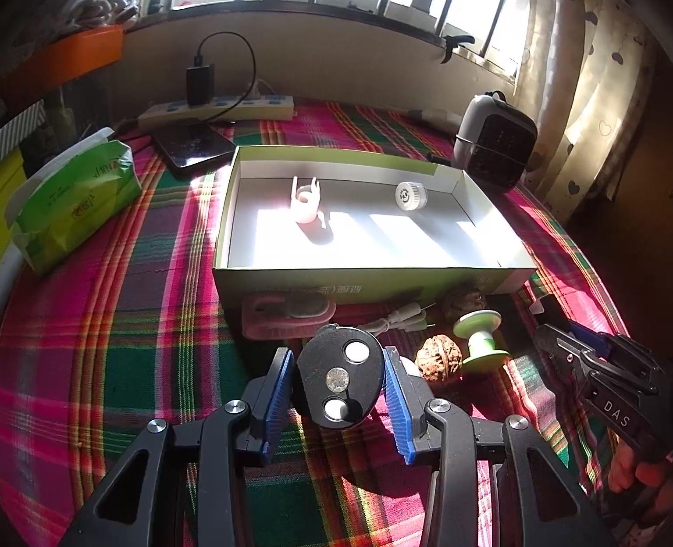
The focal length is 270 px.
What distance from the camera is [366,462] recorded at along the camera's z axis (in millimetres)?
110

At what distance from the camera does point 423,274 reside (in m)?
0.154

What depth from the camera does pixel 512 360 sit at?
163mm

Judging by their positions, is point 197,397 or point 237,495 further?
point 197,397

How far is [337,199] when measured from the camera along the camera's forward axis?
0.235 metres

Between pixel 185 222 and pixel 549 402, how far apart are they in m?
0.321

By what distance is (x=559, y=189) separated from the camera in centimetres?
65.6

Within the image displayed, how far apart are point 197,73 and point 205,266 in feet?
1.109

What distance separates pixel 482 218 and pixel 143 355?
12.13 inches

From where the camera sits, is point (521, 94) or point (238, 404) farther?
point (521, 94)

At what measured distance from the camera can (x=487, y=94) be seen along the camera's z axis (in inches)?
11.07

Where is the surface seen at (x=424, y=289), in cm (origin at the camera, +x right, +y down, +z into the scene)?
(5.7, 1.0, 16.7)

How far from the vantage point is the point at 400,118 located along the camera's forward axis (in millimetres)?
496

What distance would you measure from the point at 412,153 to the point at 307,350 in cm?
35.0

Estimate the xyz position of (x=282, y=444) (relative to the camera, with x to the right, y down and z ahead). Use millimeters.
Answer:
(-26, 82, 109)

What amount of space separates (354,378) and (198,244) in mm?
145

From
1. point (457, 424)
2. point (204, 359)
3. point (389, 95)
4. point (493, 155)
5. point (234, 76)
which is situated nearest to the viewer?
point (457, 424)

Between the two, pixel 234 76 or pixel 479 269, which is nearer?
pixel 479 269

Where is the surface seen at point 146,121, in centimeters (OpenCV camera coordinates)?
(-29.1, -23.9, 29.2)

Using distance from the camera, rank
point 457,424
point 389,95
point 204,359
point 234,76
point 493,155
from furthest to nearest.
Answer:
point 389,95 → point 234,76 → point 493,155 → point 204,359 → point 457,424

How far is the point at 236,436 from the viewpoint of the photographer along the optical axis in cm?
6.6

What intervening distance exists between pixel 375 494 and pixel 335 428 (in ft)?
0.163

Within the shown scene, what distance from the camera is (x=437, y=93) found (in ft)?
1.623
